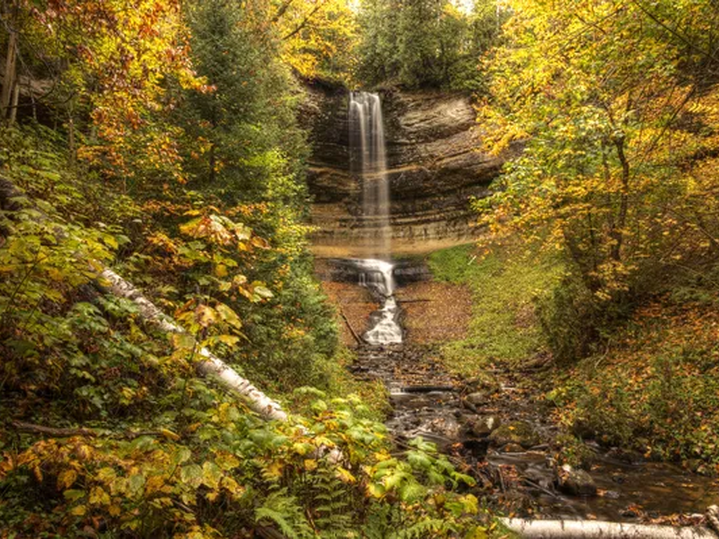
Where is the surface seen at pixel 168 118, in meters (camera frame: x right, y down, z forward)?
(-3.82, -3.02, 8.24)

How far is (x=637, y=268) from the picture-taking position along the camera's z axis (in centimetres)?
932

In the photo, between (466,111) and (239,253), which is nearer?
(239,253)

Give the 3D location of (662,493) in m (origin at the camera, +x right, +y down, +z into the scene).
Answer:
(4.10, 3.03, 5.50)

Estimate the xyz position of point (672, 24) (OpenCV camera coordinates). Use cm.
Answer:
(387, -302, 503)

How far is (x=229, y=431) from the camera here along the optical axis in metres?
2.73

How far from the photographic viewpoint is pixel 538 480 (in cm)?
586

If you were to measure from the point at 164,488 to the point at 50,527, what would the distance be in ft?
2.67

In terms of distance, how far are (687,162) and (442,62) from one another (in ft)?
67.7

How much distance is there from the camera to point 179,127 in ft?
26.2

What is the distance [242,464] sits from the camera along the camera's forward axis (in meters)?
2.93

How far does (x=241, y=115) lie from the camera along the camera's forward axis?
8.78m

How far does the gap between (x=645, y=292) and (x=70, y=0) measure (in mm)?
12210

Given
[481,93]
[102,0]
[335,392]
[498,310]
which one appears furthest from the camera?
[481,93]

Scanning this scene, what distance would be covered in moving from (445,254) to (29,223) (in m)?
23.5

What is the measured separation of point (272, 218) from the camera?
29.1ft

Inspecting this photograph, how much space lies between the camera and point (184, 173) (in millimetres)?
7914

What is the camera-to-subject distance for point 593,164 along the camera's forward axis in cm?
983

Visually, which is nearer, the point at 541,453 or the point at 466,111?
the point at 541,453

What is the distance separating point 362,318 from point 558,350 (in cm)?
1079

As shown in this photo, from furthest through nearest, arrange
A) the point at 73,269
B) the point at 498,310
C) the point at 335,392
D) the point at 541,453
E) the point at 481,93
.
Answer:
1. the point at 481,93
2. the point at 498,310
3. the point at 335,392
4. the point at 541,453
5. the point at 73,269

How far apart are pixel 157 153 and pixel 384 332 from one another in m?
13.2
